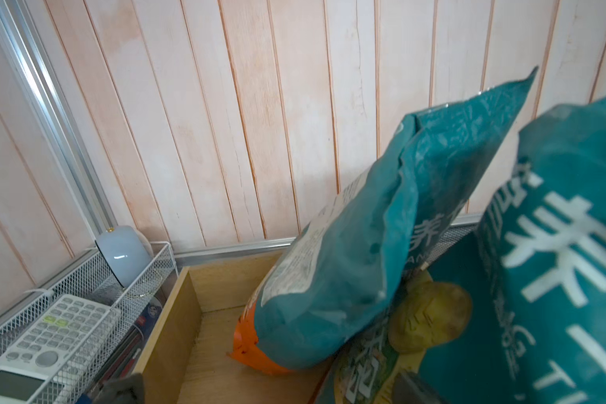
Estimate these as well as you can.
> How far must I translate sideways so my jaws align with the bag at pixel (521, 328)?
8.7 centimeters right
